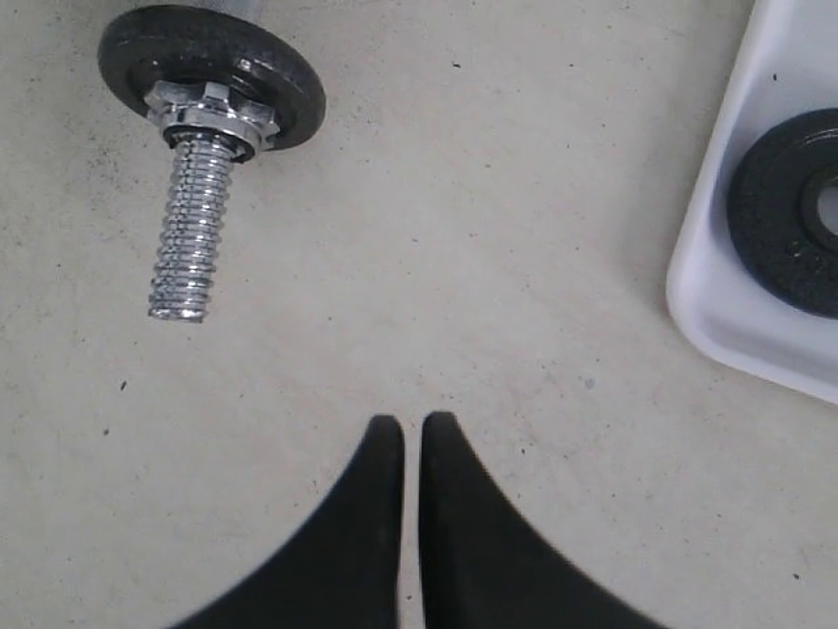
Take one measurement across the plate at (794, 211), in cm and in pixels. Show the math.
True span ≈ 7.8 cm
Opposite edges: (782, 123), (782, 299)
Apparent span = 299 - 123 = 176 px
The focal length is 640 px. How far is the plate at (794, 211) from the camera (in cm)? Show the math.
Depth = focal length × true span / apparent span = 640 × 7.8 / 176 = 28.4 cm
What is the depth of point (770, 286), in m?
0.28
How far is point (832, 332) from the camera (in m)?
0.28
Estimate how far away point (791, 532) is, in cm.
27.1
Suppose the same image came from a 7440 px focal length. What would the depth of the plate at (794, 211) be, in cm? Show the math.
Depth = focal length × true span / apparent span = 7440 × 7.8 / 176 = 329.7 cm
